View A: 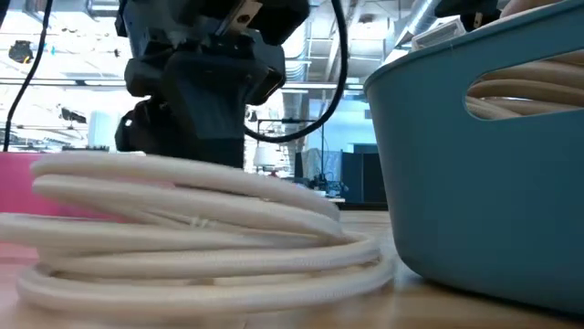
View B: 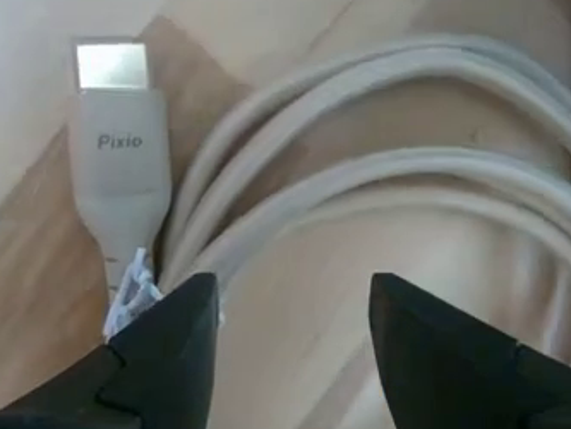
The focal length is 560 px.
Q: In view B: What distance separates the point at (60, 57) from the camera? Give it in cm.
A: Roughly 11 cm from the viewpoint.
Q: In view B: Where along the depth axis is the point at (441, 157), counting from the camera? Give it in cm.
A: The depth is 13 cm.
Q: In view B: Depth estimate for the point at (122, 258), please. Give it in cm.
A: The camera is 11 cm from the point at (122, 258).
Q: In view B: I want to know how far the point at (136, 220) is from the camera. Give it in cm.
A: Its depth is about 11 cm.
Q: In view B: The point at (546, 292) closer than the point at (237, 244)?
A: No
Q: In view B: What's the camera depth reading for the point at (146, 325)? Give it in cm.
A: It's about 8 cm away.
